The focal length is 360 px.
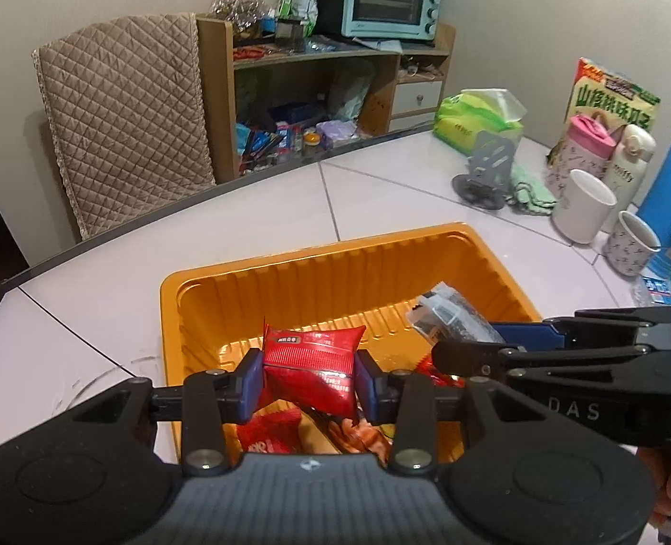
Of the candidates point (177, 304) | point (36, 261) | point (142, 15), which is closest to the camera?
point (177, 304)

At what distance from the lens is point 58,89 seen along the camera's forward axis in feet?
1.88

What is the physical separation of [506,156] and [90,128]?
915 mm

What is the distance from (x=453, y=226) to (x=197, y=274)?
0.23 meters

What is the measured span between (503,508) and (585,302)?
43.6 centimetres

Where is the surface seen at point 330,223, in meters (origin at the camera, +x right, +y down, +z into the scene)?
(-0.005, -0.057, 0.411)

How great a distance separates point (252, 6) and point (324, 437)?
3.527 ft

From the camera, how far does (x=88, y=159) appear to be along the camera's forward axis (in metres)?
0.73

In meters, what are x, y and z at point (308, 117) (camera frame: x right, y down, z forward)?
(-0.089, -0.549, 1.176)

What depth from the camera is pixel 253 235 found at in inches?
15.11

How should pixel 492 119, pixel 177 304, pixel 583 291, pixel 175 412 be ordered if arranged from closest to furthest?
pixel 175 412, pixel 177 304, pixel 583 291, pixel 492 119

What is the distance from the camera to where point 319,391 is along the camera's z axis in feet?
0.46

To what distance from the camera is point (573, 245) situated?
1.461ft

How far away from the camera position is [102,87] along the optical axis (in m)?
0.65

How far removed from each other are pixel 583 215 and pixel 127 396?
0.54 metres

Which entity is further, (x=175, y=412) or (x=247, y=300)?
(x=247, y=300)

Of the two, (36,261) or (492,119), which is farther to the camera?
(36,261)

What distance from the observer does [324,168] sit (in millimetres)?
497

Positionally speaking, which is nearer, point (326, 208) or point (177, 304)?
point (177, 304)

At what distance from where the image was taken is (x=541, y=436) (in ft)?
0.20

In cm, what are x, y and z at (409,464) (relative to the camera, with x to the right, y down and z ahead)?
(1.5, 3.6, 5.9)

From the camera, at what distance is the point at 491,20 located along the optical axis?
0.94 meters

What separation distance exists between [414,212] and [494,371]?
0.32 meters
